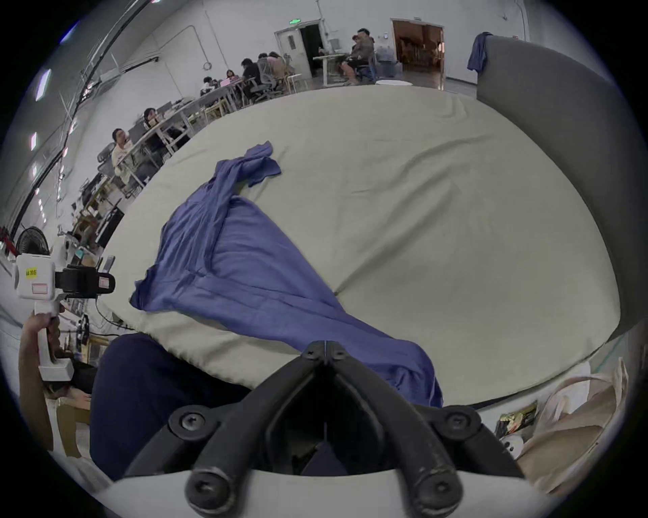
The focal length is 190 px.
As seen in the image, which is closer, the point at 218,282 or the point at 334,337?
the point at 334,337

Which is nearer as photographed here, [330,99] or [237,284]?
[237,284]

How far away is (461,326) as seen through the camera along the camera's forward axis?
18.9 centimetres

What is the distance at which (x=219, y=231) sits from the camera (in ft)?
1.102

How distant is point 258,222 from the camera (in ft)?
1.072

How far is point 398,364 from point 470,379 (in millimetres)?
102

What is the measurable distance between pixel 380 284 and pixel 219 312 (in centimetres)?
23.2

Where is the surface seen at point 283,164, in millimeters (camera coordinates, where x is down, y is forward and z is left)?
(-233, 428, 99)

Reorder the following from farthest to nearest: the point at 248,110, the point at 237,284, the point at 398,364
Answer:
the point at 248,110 → the point at 237,284 → the point at 398,364

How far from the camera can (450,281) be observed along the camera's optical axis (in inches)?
8.65

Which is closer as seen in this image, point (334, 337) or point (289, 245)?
point (334, 337)

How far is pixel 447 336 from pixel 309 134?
597 mm

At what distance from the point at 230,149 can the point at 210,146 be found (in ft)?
0.798

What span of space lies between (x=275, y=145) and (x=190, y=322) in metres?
0.522

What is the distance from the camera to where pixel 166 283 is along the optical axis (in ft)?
0.986

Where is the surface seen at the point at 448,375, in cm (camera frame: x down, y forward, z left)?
(13.5, 16.5, -14.5)

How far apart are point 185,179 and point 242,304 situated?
61.2cm

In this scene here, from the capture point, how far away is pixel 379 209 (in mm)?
300

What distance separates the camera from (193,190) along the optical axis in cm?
47.9

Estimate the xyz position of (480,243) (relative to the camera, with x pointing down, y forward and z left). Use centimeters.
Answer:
(-2.5, 23.4, -24.4)

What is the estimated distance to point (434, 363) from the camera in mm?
177

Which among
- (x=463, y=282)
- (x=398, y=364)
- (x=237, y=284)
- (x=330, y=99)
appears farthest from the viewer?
(x=330, y=99)

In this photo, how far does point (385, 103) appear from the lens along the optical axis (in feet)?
1.969
